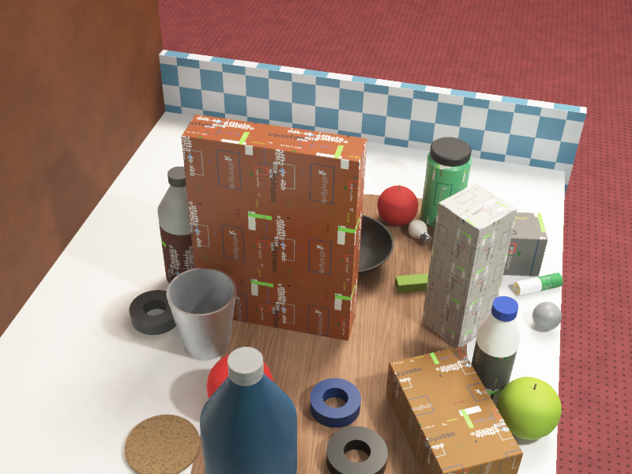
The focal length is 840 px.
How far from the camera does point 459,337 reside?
1.13 metres

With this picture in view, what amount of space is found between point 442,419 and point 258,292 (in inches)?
11.97

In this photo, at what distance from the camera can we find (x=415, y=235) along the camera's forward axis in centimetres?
130.6

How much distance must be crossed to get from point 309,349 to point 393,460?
0.20m

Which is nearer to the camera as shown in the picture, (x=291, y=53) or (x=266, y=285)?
(x=266, y=285)

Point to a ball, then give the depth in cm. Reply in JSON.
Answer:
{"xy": [547, 316], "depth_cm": 115.1}

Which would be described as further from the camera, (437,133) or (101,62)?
(437,133)

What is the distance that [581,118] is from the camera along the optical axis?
55.19 inches

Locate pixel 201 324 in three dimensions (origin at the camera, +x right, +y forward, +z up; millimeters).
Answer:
(-145, 1062, -110)

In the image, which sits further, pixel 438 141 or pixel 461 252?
pixel 438 141

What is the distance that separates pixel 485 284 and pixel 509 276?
0.18 meters

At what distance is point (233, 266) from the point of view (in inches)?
43.79

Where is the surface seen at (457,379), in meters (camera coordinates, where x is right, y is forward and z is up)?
(0.171, 1.023, -0.173)

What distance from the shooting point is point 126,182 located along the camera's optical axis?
1425 mm

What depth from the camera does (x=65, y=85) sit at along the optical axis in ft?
3.96

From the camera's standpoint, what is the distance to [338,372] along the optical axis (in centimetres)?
110.9

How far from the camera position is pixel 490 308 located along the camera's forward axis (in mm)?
1141

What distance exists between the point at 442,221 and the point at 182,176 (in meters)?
0.34
